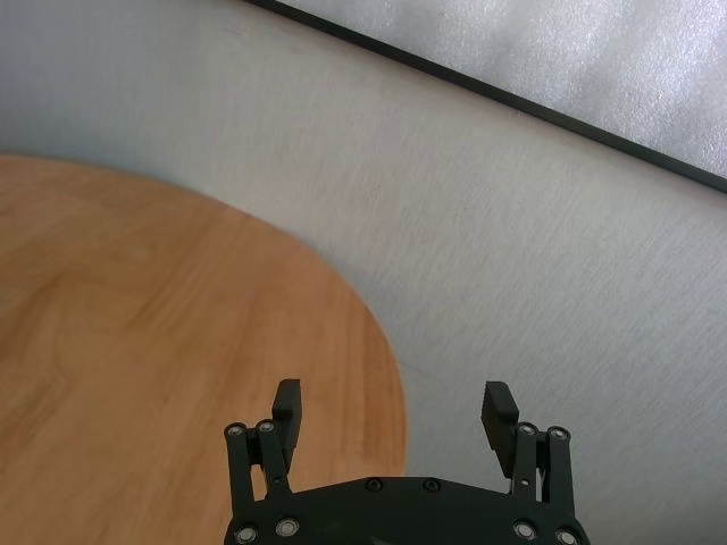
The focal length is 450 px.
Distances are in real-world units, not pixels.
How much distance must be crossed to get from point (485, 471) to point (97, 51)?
2.558ft

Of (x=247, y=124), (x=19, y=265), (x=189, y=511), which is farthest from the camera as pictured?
(x=247, y=124)

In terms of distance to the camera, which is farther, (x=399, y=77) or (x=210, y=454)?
(x=399, y=77)

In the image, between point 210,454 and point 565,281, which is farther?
point 565,281

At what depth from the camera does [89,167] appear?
55.5cm

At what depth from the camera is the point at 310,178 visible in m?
0.554

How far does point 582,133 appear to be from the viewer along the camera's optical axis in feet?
1.433

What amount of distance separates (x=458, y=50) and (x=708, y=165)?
0.860 feet

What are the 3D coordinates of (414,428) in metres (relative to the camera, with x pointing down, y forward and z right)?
(0.227, 0.662, 0.075)

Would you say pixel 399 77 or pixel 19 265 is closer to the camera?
pixel 19 265

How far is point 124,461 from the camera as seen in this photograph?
0.842ft

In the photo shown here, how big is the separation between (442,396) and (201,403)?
1.301ft

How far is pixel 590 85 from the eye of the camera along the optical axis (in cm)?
42.0

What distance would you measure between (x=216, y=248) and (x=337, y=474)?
29.3cm

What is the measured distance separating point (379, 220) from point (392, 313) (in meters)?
0.128

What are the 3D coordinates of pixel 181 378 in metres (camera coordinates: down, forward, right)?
(0.075, 0.322, -0.132)

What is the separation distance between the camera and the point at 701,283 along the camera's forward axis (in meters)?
0.484

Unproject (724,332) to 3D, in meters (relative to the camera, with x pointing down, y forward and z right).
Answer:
(0.064, 0.497, 0.404)

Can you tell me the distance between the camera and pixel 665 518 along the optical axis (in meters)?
0.613

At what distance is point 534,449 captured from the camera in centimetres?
13.0

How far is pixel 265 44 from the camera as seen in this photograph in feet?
1.656

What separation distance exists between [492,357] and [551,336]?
78 millimetres

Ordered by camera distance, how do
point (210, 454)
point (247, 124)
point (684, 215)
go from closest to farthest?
point (210, 454)
point (684, 215)
point (247, 124)
